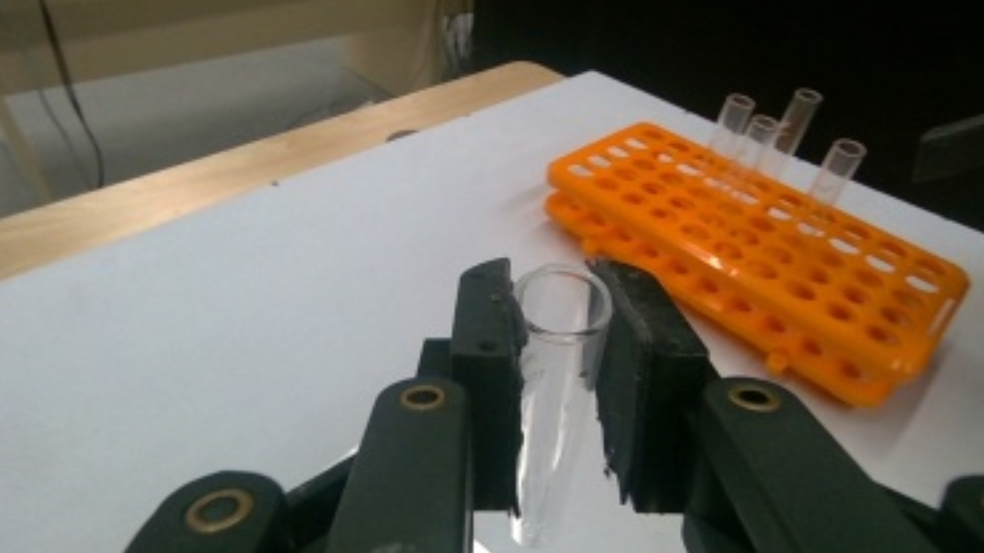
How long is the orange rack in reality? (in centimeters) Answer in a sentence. Tip to tip, the orange rack measures about 23.7 cm.
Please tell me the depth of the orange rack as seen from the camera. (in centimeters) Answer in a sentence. In this image, the depth of the orange rack is roughly 31.3 cm.
